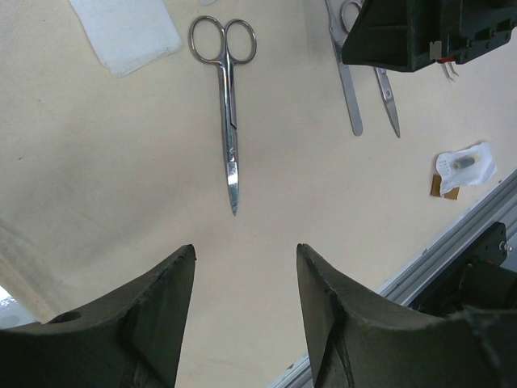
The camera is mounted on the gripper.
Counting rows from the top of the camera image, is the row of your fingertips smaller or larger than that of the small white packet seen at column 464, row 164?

Larger.

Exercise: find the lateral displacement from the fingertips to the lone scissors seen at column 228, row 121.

Left 1.6 cm.

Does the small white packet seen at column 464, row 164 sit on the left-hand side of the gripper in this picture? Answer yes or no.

No.

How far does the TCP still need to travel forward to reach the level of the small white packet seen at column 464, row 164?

19.8 cm.

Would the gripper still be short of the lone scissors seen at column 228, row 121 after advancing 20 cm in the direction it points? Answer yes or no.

No.

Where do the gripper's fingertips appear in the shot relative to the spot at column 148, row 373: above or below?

Above.

